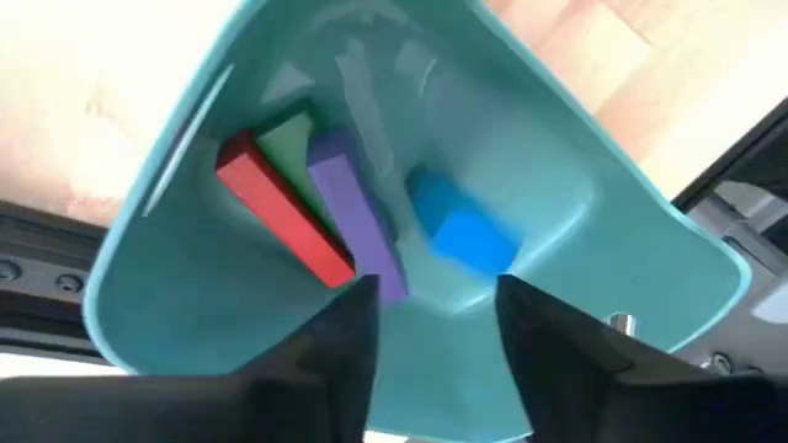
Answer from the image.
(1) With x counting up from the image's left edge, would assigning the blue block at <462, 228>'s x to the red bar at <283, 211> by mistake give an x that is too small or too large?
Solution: too large
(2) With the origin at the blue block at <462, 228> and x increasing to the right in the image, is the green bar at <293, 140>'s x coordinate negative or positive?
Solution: negative
